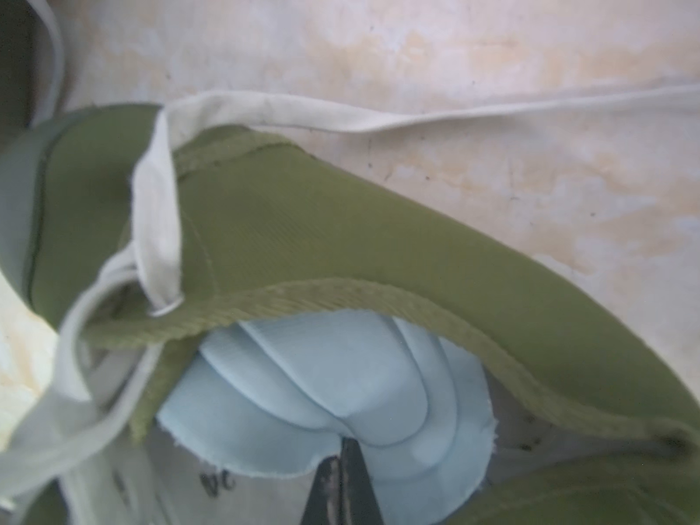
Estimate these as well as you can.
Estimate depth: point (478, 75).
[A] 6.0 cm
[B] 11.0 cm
B
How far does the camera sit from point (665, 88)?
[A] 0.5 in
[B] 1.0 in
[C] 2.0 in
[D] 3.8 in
D
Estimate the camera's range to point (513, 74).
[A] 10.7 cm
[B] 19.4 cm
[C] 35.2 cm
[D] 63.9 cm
A
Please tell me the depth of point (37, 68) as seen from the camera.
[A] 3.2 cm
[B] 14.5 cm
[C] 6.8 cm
B
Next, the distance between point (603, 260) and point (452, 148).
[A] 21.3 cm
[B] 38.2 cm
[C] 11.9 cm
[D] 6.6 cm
D
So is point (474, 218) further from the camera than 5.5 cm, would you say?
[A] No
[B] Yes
B
